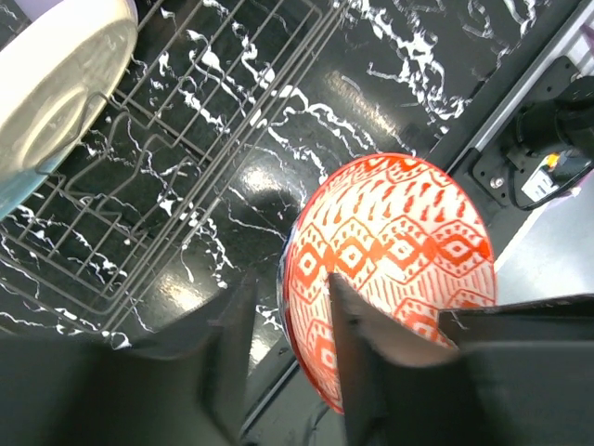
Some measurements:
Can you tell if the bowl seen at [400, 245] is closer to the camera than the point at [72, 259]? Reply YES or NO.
YES.

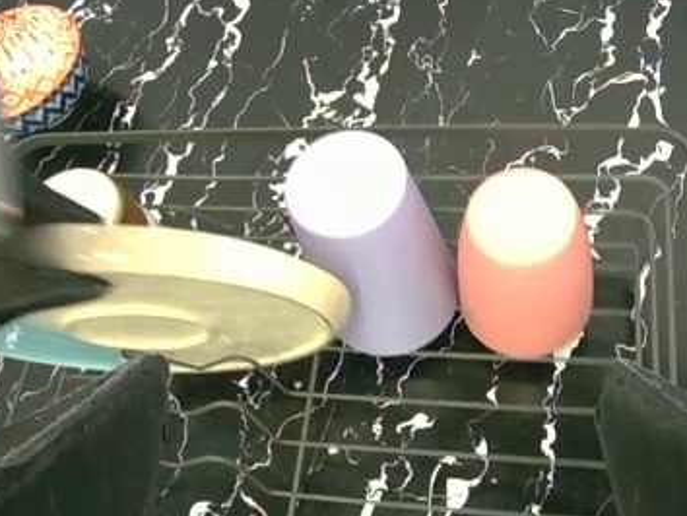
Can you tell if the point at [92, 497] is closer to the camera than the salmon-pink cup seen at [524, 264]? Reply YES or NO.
YES.

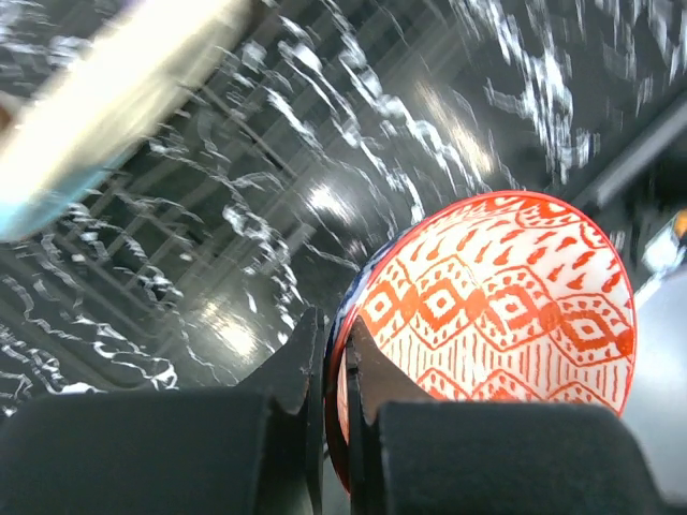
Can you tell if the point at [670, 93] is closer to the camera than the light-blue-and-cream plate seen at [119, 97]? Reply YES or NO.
NO.

